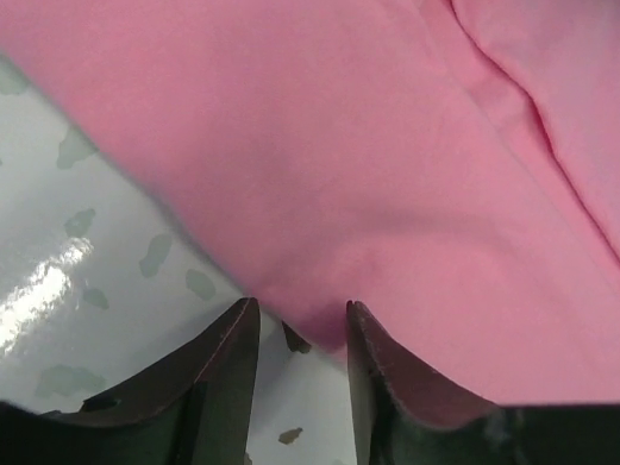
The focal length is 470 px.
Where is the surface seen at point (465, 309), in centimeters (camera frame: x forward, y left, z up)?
(17.2, -5.9, -2.9)

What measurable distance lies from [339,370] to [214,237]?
6.6 centimetres

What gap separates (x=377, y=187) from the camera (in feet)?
0.51

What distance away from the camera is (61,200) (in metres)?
0.14

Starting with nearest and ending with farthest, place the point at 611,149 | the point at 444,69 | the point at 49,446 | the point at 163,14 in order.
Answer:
the point at 49,446
the point at 163,14
the point at 444,69
the point at 611,149

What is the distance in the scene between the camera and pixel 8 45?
0.13 m

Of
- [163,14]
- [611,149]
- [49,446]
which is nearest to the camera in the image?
[49,446]

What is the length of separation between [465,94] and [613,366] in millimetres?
138

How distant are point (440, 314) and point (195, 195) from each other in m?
0.10

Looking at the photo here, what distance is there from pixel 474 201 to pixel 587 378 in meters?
0.10

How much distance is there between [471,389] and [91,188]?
5.98 inches

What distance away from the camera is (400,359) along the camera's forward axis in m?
0.09

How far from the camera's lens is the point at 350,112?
150mm

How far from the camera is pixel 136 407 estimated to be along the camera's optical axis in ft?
0.23

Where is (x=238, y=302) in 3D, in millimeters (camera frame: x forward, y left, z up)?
(138, 21, -21)

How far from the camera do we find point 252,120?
5.64 inches

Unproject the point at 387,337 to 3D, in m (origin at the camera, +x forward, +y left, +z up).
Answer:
(0.108, -0.018, -0.024)

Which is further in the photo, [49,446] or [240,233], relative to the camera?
[240,233]

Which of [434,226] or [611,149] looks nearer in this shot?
[434,226]

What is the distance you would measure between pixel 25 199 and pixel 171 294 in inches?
1.95

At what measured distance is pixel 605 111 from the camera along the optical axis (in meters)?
0.18

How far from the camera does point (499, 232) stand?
0.552 ft

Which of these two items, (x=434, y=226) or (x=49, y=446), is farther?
(x=434, y=226)
